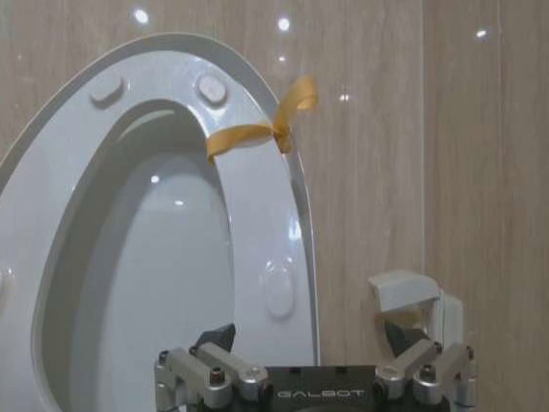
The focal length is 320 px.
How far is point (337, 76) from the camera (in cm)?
73.2
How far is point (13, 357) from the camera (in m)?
0.31
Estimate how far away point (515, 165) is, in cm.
44.0
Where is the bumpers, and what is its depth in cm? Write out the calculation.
Location: (212, 90)
Edge pixels: (200, 77), (223, 101)
Apparent span = √((223 - 200)² + (101 - 77)²) = 33 px
True span ≈ 4.2 cm
Depth = focal length × true span / apparent span = 320 × 4.2 / 33 = 40.7 cm
